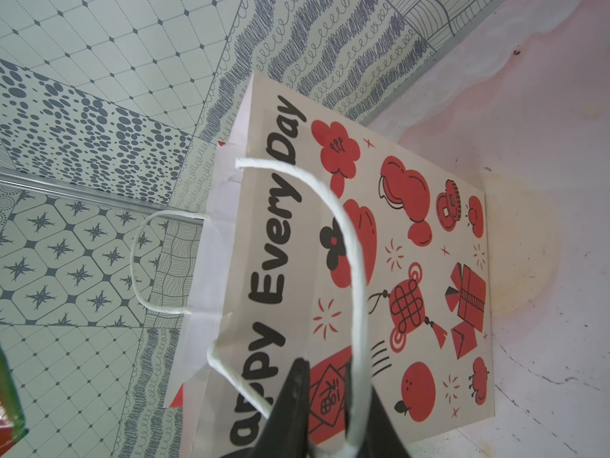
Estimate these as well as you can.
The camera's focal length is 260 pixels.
1. does pixel x=601, y=154 sit closer to the lens than pixel x=233, y=426 does
(Y/N)
N.
2. What's the camera depth reading for pixel x=440, y=247? No need to be exact.
The camera is 0.22 m from pixel x=440, y=247.
3. Relative to the camera, is pixel x=572, y=244 nearer than pixel x=527, y=28? (Y/N)
Y.
